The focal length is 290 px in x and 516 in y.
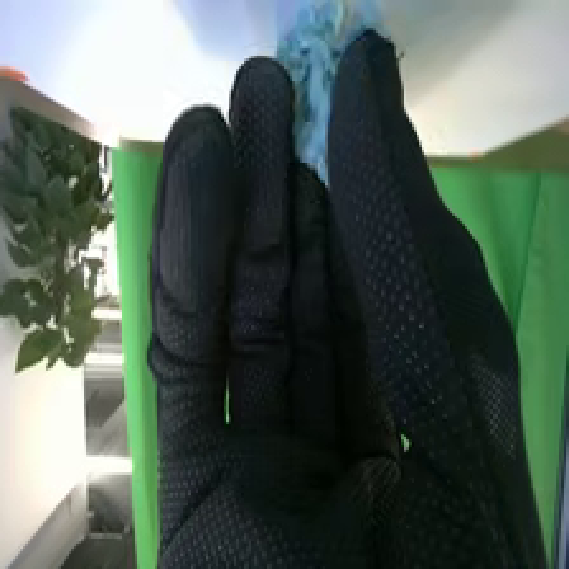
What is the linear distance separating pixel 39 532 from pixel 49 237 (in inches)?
62.62

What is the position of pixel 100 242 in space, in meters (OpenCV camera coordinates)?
(-1.796, -0.216, 2.737)

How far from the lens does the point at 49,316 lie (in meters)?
2.421

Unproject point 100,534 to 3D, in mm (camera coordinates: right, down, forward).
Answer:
(-2113, 1604, 3213)

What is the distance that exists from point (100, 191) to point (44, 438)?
135.3 cm

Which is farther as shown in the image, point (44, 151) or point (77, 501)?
point (77, 501)

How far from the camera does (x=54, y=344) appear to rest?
96.81 inches

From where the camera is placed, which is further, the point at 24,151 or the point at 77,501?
the point at 77,501

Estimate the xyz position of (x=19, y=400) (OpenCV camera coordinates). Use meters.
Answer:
(-2.165, 0.534, 2.299)

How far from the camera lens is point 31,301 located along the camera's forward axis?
2.307 metres

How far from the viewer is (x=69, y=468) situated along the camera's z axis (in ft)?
9.639

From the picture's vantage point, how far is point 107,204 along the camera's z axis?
8.537 ft

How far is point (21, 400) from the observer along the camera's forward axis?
7.600ft

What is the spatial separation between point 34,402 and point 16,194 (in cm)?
99.4

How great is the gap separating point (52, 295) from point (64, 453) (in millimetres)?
1007

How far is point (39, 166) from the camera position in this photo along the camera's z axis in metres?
2.190

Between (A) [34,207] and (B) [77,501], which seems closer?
(A) [34,207]

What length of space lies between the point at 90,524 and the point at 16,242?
2054 mm

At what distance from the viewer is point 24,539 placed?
2.485 m

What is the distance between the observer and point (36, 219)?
2.242 m

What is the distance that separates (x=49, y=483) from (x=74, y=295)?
3.454 ft
